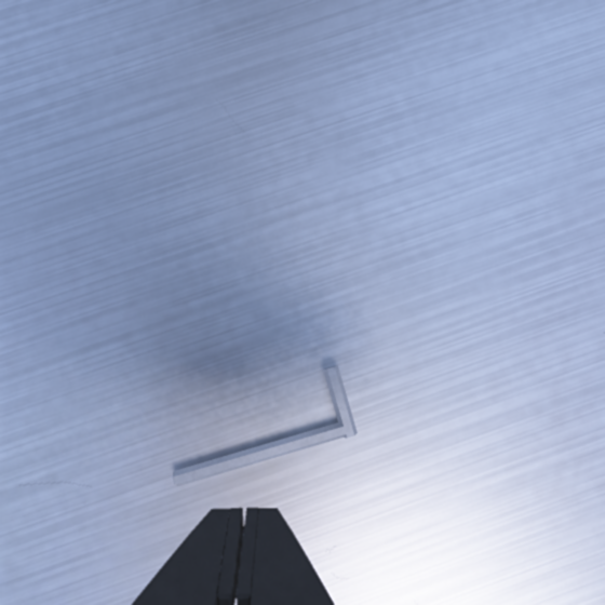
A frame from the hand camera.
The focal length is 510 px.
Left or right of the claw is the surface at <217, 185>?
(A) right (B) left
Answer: (B)
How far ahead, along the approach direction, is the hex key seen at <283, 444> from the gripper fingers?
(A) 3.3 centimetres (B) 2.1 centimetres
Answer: (A)
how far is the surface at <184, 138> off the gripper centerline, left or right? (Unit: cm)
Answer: 2.0 centimetres to the left
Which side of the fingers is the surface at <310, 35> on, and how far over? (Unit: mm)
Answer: 15 millimetres to the right
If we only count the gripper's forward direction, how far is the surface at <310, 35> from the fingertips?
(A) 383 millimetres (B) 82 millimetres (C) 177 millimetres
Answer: (B)
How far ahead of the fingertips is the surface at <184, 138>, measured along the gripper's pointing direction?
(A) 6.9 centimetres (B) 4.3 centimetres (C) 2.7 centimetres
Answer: (A)
